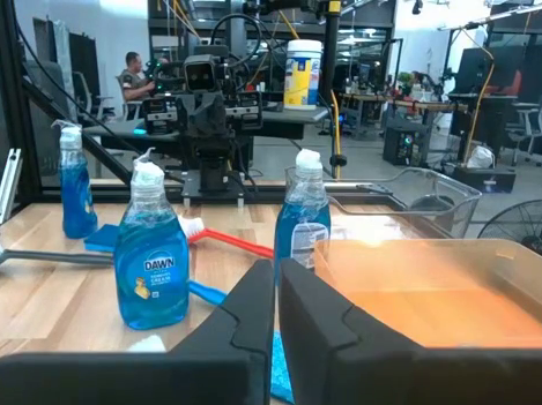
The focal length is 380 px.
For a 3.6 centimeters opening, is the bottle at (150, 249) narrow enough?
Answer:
nope
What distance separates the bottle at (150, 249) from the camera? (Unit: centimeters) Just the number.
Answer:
35.0
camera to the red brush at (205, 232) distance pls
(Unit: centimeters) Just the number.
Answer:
56.2
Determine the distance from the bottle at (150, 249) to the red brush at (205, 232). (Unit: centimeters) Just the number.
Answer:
21.5
